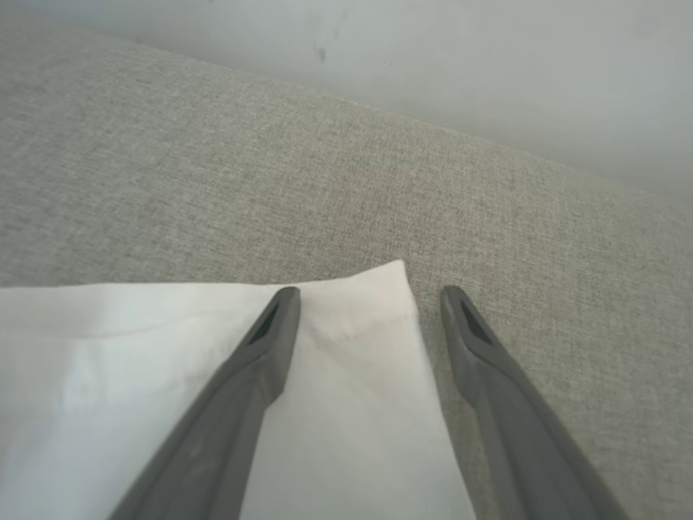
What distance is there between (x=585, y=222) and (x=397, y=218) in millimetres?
81

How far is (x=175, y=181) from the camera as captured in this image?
0.129 metres

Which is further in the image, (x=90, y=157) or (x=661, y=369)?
(x=90, y=157)

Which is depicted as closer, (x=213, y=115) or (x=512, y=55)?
(x=213, y=115)

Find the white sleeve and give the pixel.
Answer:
[136,375]

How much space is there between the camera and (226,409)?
7.0 cm

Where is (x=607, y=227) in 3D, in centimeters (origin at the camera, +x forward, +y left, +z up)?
(13.6, -10.8, 1.4)

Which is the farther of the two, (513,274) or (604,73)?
(604,73)

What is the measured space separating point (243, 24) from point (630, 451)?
0.340 metres

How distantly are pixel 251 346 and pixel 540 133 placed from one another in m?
0.285

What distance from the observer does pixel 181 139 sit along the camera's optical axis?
0.138m

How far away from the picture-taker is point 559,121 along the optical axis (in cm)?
25.4

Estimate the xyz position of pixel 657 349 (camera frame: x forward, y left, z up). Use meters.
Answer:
(0.110, -0.107, -0.031)

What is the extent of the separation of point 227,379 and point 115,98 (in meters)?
0.131

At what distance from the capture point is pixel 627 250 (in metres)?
0.131

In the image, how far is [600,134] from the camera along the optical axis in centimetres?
25.1

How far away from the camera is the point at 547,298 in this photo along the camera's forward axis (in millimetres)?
116

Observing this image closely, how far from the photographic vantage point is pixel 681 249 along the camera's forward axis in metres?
0.134
